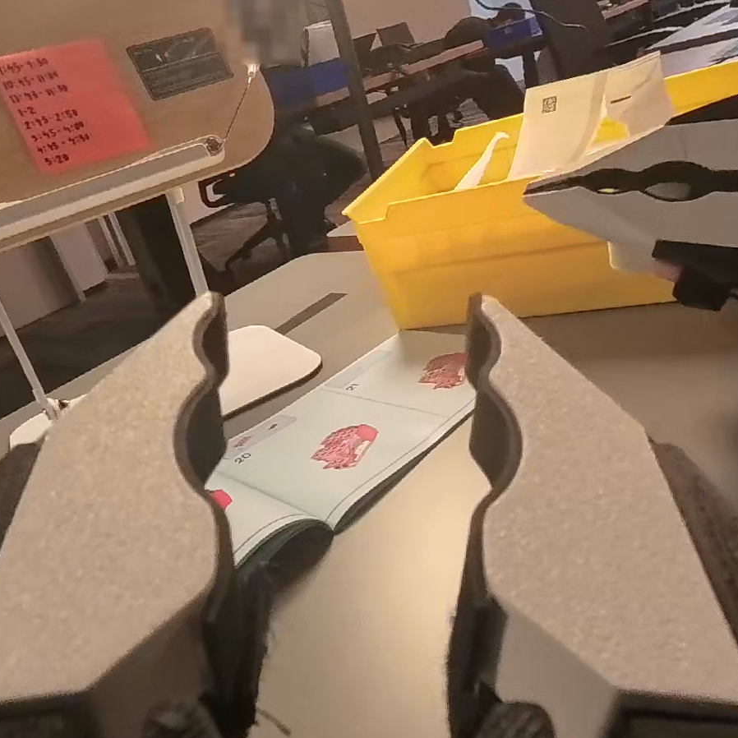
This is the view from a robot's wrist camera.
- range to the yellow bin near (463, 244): 44.8 centimeters
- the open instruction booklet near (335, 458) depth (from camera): 36.5 centimeters
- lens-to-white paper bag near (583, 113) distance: 48.2 centimeters
